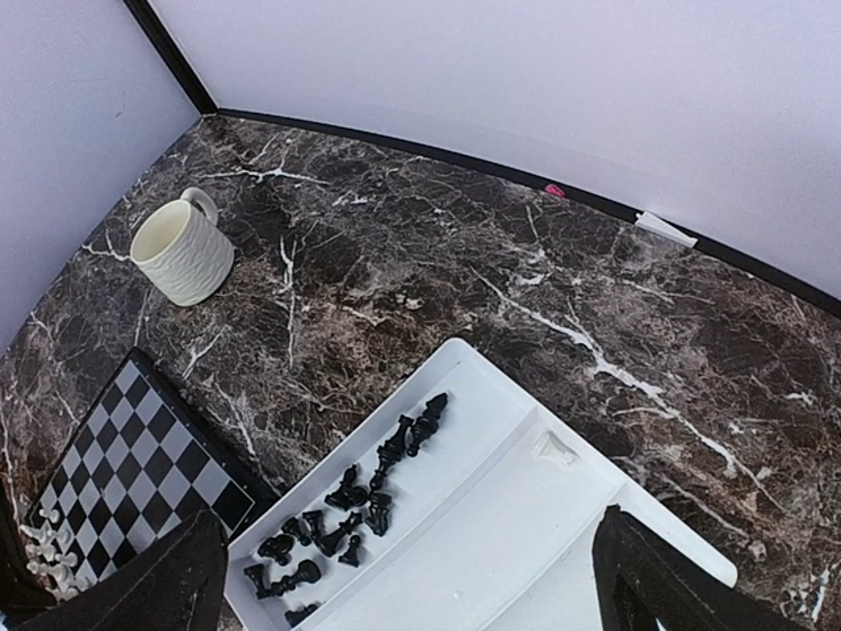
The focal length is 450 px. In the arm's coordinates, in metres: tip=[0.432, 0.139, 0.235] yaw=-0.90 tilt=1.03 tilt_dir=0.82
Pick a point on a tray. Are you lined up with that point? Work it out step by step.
Tray: at (503, 496)
Where the gripper would land, going straight down: (490, 559)
Error right in the picture ≈ 0.011 m
Error up in the picture ≈ 0.045 m
Picture right, in the arm's axes = (cos(yaw), sin(yaw)) = (cos(-0.90), sin(-0.90)) = (0.622, -0.783)
Picture up, in the arm's axes = (-sin(yaw), cos(yaw)) = (0.783, 0.622)
Move = error right · picture right + error up · picture up = 0.011 · (0.622, -0.783) + 0.045 · (0.783, 0.622) = (0.042, 0.019) m
Goal = tip + move = (0.432, 0.139) + (0.042, 0.019) = (0.474, 0.158) m
Distance to move = √(0.042² + 0.019²) = 0.046 m
Lined up (within 0.02 m)? 0.046 ≥ 0.02, so no
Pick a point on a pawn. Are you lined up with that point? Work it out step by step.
Pawn: at (351, 555)
Where the gripper would land, going straight down: (490, 559)
Error right in the picture ≈ -0.099 m
Error up in the picture ≈ 0.004 m
Picture right, in the arm's axes = (cos(yaw), sin(yaw)) = (cos(-0.90), sin(-0.90)) = (0.622, -0.783)
Picture up, in the arm's axes = (-sin(yaw), cos(yaw)) = (0.783, 0.622)
Move = error right · picture right + error up · picture up = -0.099 · (0.622, -0.783) + 0.004 · (0.783, 0.622) = (-0.058, 0.080) m
Goal = tip + move = (0.432, 0.139) + (-0.058, 0.080) = (0.374, 0.219) m
Distance to move = √((-0.058)² + 0.080²) = 0.099 m
Lined up (within 0.02 m)? 0.099 ≥ 0.02, so no
